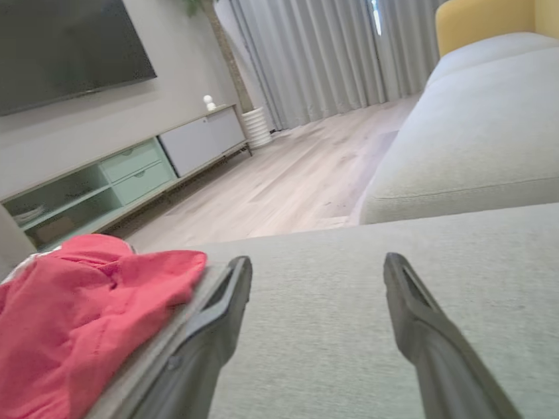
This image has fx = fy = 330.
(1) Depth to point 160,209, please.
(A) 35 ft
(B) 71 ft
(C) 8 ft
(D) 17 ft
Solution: (C) 8 ft
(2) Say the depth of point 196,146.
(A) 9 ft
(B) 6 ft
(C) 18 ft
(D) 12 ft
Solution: (A) 9 ft
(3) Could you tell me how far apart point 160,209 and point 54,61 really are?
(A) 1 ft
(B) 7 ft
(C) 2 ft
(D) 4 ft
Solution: (D) 4 ft
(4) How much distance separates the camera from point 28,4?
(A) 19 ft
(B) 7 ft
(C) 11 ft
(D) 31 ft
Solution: (B) 7 ft
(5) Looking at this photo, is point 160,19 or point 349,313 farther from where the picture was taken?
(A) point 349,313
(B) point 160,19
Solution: (B) point 160,19
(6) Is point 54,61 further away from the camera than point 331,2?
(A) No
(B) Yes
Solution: (A) No
